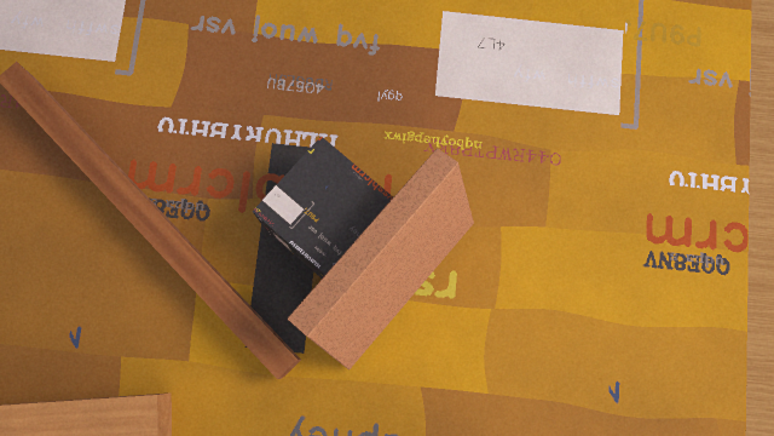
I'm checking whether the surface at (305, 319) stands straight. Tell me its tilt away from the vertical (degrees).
Approximately 73 degrees

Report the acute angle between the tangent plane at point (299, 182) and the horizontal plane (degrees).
Approximately 0 degrees

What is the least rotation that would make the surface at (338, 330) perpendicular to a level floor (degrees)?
Approximately 17 degrees

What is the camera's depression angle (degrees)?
Approximately 79 degrees

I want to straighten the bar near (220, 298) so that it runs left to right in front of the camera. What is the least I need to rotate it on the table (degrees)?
Approximately 46 degrees

